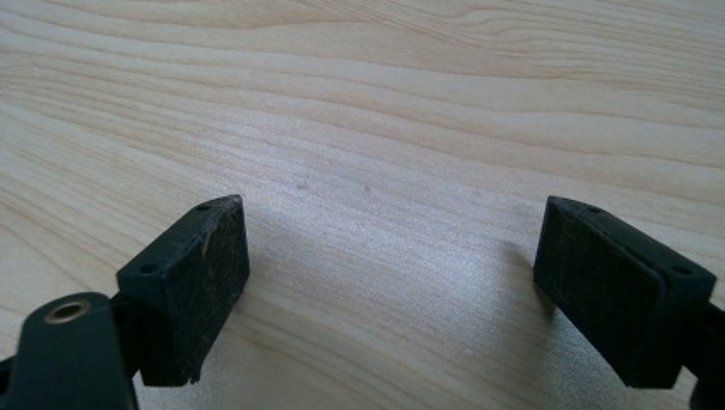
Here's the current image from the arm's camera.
the point at column 672, row 345 distance from lens:
6.1 cm
the point at column 587, row 35 camera distance:
14.8 cm
estimated depth of the point at column 279, row 245:
10.7 cm
the point at column 353, row 325 distance from lens:
9.7 cm
range the point at column 672, row 345 to the point at column 353, row 325:
6.5 cm
closest to lens, the point at column 197, row 181 or the point at column 236, row 19:
the point at column 197, row 181
Euclidean the point at column 197, row 181–the point at column 279, row 245:
3.5 cm
the point at column 236, row 19 to the point at column 77, row 178 straight line:
8.5 cm
